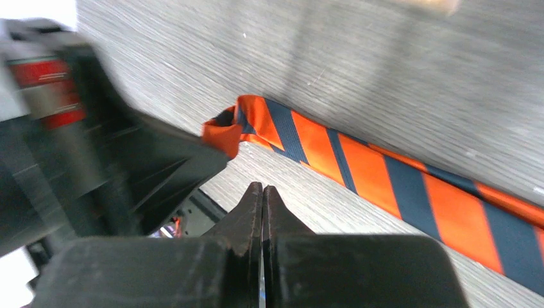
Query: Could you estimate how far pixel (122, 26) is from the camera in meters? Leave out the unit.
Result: 0.322
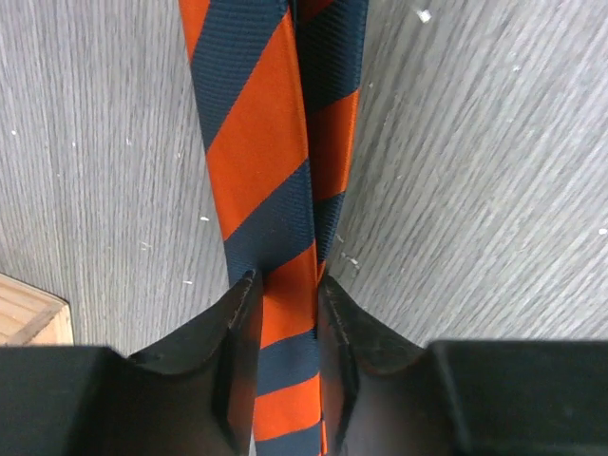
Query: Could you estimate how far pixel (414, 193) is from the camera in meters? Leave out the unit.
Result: 0.124
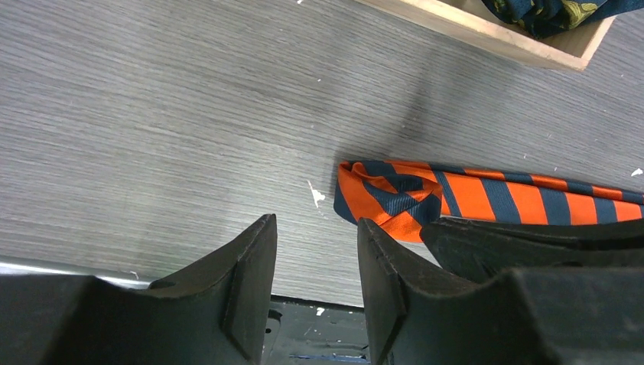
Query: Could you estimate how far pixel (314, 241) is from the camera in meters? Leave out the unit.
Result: 0.263
